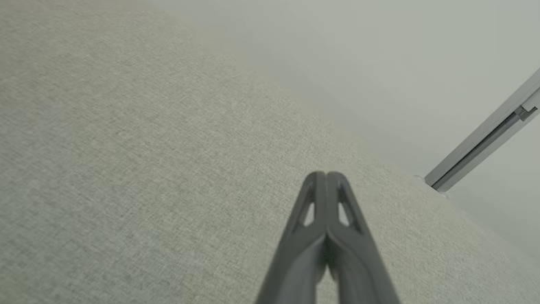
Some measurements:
When you look at this photo, can you tell me which of the two, the surface at 243,88 or the surface at 37,267, is positioned farther away from the camera that took it? Answer: surface at 243,88
Seen from the camera, which is farther off, the surface at 436,139 or the surface at 296,107? Answer: surface at 436,139
What's the 3D distance the surface at 178,102 to the surface at 436,139? Use centimeters. Number only. Answer: 57.8
I'd like the distance from the camera to the surface at 440,131. Use centimeters. Number only. Answer: 67.6
Distance of the surface at 433,257 from the lens? Use centimeters. Number only. Answer: 30.0
What's the depth of the surface at 178,102 in this frame? Use centimeters. Number only. Answer: 31.1
